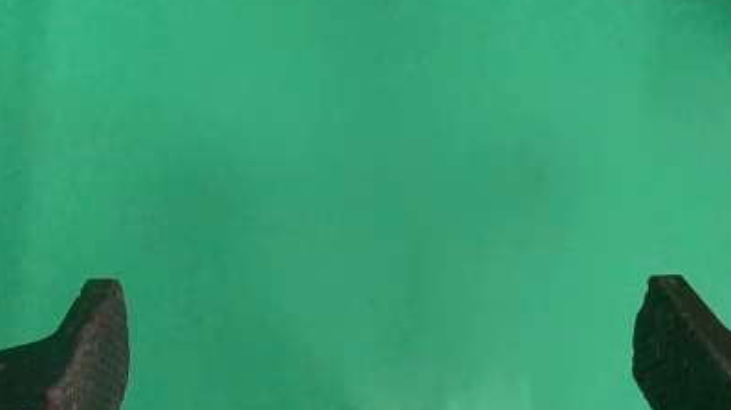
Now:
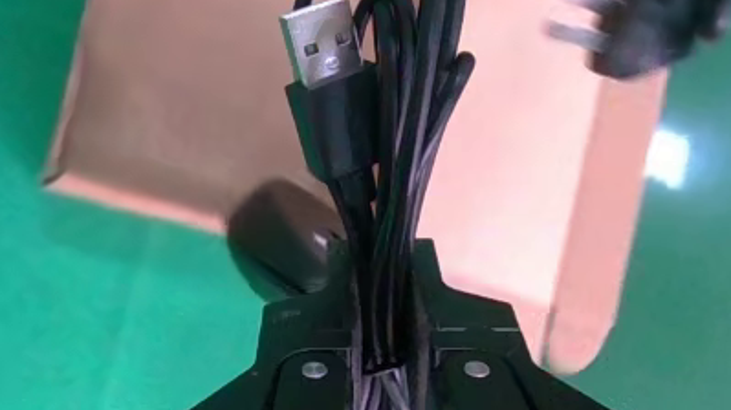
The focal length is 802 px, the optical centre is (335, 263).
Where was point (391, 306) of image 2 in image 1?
moved
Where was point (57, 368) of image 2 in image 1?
out of view
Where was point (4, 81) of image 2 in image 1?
out of view
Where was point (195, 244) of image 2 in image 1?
out of view
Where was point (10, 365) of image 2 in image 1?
out of view
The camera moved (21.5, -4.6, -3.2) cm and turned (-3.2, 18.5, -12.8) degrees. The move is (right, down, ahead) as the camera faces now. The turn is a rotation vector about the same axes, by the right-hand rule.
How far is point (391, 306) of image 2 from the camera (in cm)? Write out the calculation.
Same point in image 1: it moved, so can't triangulate
Estimated depth ≈ 14.2 cm
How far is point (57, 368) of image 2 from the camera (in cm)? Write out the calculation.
Same point in image 1: out of view, so can't triangulate
Estimated depth ≈ 41.3 cm
